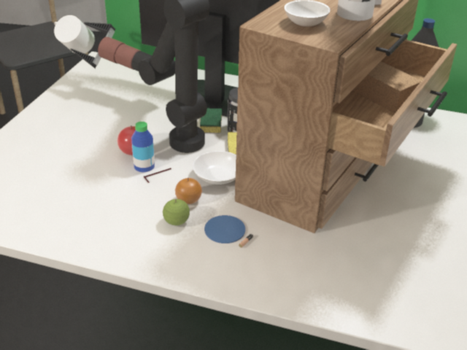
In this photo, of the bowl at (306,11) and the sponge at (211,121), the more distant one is the sponge.
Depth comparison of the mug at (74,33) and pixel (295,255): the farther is the mug at (74,33).
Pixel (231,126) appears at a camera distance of 1.74 metres.
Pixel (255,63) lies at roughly 1.28 metres from the camera.
